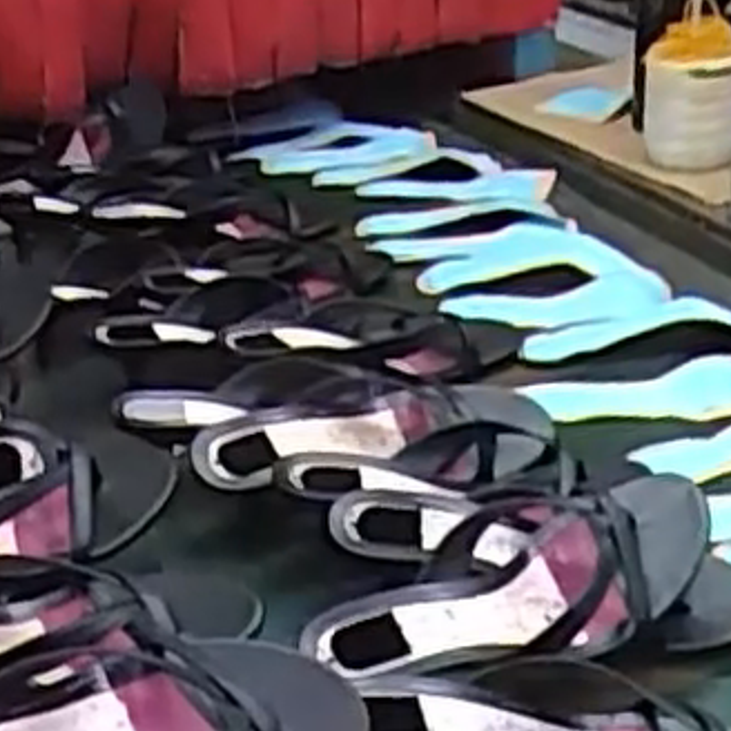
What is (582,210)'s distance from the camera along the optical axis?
4.771ft

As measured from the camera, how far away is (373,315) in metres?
1.154

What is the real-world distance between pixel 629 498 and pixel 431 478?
0.152 metres

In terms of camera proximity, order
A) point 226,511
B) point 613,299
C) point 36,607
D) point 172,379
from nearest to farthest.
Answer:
point 36,607
point 226,511
point 172,379
point 613,299

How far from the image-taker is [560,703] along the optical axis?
0.744 m

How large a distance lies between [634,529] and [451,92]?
1.001 metres

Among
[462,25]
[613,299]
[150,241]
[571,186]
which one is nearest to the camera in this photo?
[613,299]

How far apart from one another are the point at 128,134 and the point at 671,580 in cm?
94.6

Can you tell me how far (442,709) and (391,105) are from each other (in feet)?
3.607

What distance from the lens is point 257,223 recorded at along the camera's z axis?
4.476 ft

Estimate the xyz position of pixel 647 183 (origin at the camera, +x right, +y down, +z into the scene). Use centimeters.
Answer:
(27.6, -17.8, 145.3)

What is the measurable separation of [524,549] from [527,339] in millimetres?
356

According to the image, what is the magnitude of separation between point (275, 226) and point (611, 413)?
0.412 m

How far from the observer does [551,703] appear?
2.438ft

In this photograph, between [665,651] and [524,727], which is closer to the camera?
[524,727]

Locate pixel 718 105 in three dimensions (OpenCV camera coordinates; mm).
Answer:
(343, -252, 1446)

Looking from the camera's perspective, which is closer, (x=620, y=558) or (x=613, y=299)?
(x=620, y=558)

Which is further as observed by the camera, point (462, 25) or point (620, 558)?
point (462, 25)

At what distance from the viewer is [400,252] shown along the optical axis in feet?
4.434

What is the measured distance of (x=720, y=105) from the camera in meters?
1.446

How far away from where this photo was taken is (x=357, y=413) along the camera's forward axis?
999 mm

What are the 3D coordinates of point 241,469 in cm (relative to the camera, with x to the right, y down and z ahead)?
(-8.0, 6.7, 93.4)

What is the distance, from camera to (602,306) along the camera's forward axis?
120.5 centimetres
